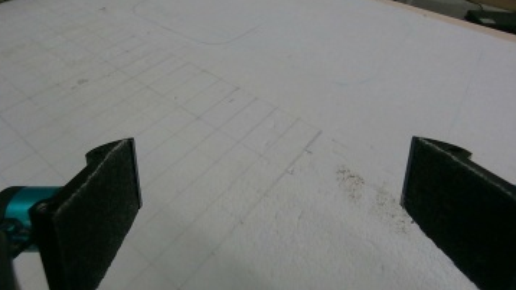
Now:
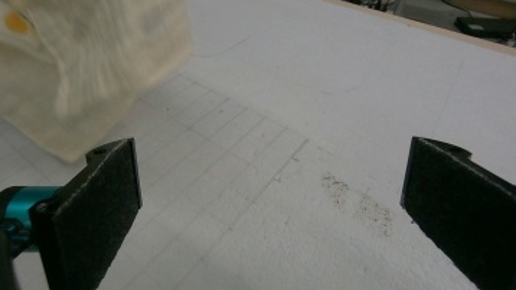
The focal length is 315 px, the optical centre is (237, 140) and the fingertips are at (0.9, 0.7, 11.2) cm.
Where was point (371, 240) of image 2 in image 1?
[388, 236]
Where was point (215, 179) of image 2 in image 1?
[226, 170]
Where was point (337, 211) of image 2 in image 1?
[353, 206]
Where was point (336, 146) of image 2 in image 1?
[351, 138]
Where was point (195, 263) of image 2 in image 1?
[205, 257]
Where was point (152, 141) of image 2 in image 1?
[160, 130]
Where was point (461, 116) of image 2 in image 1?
[481, 109]
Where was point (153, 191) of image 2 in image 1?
[162, 181]
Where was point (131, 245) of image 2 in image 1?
[139, 238]
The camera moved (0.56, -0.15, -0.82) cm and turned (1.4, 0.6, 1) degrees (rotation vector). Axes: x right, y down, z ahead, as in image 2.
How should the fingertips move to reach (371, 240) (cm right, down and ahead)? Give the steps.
In image 1: (388, 236)
Lens distortion: small
Without the rotation = (388, 236) rotated by (-1.4, -0.6, -1) degrees = (387, 241)
Parallax in x = 387 - 371 = 16 px
Pixels from centre = 387 - 237 = 150 px
Depth = (focal length * move right - pixels from centre * move ahead) / parallax = (315 * 0.56 - 150 * (-0.82)) / 16 = (176.4 - (-123)) / 16 = 299.4 / 16 = 18.7 cm
Right of the camera = (x - centre x) * depth / focal length = (371 - 237) * 18.7 / 315 = 8.0 cm
Down from the camera = (y - centre y) * depth / focal length = (240 - 140) * 18.7 / 315 = 5.9 cm
Offset = (right, down, depth) - fingertips = (8.0, 5.9, 18.7) - (0.9, 0.7, 11.2) = (7.1, 5.2, 7.5) cm
Would the fingertips close on that exact spot? no
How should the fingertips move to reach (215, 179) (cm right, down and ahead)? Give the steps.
In image 1: (226, 170)
Lens distortion: small
Without the rotation = (226, 170) rotated by (-1.4, -0.6, -1) degrees = (223, 178)
Parallax in x = 223 - 215 = 8 px, too small to triangulate
Estimated depth ≈ 20.8 cm
Right of the camera = (x - centre x) * depth / focal length = (215 - 237) * 20.8 / 315 = -1.5 cm
Down from the camera = (y - centre y) * depth / focal length = (179 - 140) * 20.8 / 315 = 2.6 cm
Offset = (right, down, depth) - fingertips = (-1.5, 2.6, 20.8) - (0.9, 0.7, 11.2) = (-2.4, 1.9, 9.6) cm
Would the fingertips close on that exact spot? no
